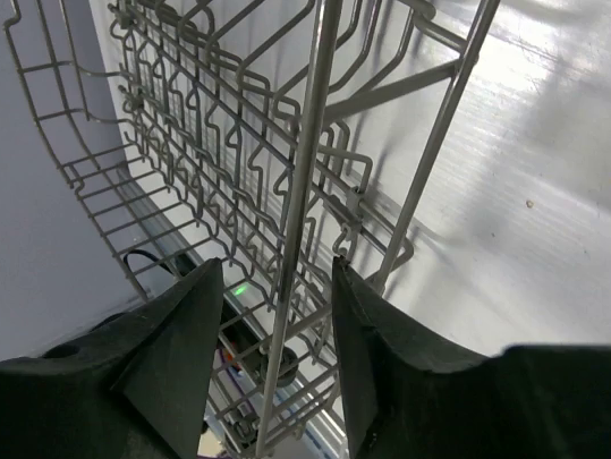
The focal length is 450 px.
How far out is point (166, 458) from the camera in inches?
3.27

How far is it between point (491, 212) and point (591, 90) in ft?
0.197

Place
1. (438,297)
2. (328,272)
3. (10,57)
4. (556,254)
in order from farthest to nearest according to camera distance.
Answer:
(10,57)
(328,272)
(438,297)
(556,254)

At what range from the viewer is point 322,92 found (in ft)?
0.308

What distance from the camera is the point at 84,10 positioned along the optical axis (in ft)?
1.648

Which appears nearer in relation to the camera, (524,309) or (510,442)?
(510,442)

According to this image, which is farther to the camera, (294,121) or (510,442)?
(294,121)

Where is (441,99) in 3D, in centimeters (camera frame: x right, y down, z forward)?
(5.5, -5.3, 17.8)

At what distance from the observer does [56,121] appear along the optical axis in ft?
1.853

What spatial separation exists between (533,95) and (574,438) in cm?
14.6

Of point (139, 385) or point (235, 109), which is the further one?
point (235, 109)

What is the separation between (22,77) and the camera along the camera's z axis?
433mm

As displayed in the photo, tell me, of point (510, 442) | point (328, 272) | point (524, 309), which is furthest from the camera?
point (328, 272)

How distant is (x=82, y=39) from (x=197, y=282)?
0.533 meters

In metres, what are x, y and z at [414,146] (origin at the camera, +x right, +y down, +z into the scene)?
(0.049, -0.037, 0.199)

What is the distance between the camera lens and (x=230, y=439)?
0.961 ft

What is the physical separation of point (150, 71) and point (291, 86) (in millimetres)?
205

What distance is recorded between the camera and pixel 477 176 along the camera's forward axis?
0.180 m

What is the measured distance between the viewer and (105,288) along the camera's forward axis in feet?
2.583

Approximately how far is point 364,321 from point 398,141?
13.1 centimetres

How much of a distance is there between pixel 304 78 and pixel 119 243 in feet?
2.006

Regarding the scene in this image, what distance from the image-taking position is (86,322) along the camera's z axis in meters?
0.799

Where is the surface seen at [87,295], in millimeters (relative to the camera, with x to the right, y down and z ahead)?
(-384, 116, 769)
